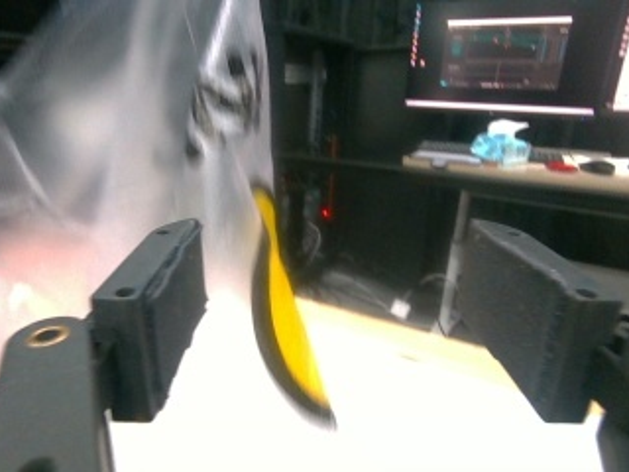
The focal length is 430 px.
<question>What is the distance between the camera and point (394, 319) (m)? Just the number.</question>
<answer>1.82</answer>
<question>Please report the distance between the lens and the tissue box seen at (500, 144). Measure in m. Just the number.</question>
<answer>1.23</answer>
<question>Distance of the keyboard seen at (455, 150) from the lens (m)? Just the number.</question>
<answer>1.35</answer>
